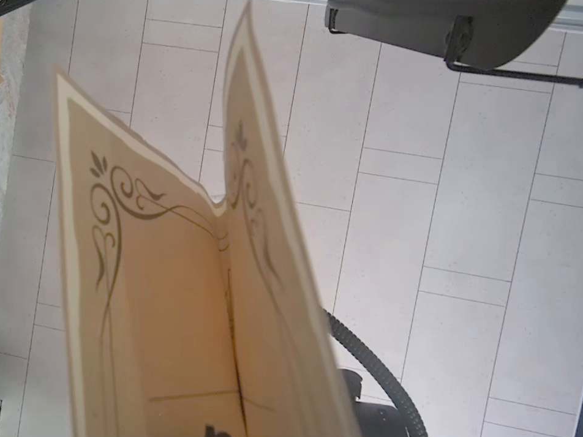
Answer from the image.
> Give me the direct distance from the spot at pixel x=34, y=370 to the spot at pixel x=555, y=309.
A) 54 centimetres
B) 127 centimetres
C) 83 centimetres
C
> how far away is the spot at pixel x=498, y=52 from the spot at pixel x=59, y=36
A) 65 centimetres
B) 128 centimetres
A
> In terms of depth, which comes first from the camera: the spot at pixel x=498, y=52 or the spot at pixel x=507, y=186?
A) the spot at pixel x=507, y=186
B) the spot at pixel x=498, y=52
B
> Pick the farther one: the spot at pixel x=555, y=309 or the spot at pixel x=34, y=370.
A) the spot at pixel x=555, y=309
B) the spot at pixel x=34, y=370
A
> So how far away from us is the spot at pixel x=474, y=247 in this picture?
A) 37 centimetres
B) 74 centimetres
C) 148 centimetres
B
